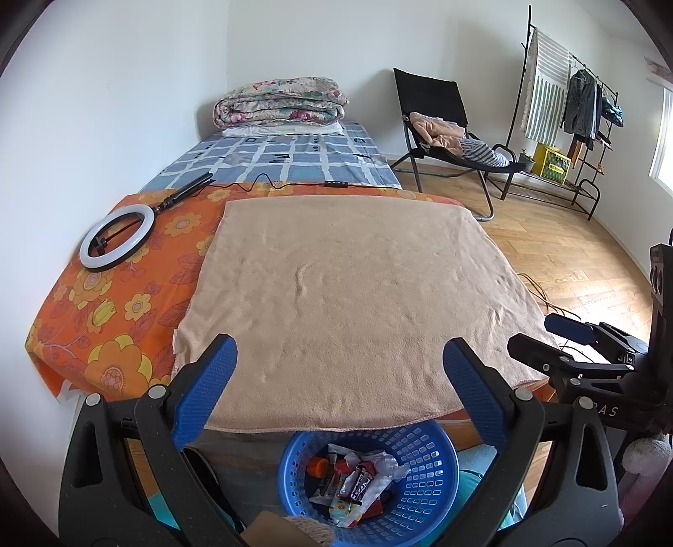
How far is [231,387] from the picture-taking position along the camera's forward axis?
28.8 cm

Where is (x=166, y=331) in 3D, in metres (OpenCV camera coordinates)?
(-0.275, 0.104, 0.341)

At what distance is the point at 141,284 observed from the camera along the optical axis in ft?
1.329

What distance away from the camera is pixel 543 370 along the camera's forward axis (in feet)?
0.380

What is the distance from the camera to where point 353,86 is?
1534 millimetres

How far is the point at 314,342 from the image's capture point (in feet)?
1.151

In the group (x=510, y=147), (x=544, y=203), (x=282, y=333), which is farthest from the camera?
(x=544, y=203)

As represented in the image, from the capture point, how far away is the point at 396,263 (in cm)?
48.8

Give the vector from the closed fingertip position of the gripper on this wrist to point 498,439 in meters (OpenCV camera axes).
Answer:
(0.054, 0.023, -0.071)

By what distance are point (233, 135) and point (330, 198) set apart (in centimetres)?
96.9

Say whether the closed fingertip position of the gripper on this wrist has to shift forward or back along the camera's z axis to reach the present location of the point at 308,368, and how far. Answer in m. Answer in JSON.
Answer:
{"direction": "forward", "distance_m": 0.192}

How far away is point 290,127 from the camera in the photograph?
49.76 inches

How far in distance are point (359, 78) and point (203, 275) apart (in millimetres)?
1775

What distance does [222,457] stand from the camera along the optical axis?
0.429m

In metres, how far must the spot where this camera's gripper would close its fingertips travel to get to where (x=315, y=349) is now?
0.229

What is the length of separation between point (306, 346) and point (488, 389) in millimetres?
296

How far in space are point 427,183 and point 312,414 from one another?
1.695 metres

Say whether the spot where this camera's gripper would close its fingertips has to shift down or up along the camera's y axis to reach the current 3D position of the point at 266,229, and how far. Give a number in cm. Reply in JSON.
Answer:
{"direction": "up", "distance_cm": 11.3}

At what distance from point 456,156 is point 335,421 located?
3.722 ft

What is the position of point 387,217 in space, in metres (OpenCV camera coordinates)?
(0.118, -0.117, 0.607)

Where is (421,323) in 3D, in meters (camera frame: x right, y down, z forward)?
(0.131, 0.089, 0.386)

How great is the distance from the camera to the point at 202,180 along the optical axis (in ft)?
2.235

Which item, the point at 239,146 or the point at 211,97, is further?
the point at 211,97

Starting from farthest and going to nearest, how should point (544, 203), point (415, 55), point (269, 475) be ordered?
point (544, 203), point (415, 55), point (269, 475)

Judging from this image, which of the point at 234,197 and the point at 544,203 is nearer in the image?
the point at 234,197

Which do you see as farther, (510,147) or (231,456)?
(510,147)

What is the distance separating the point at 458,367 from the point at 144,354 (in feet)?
1.377
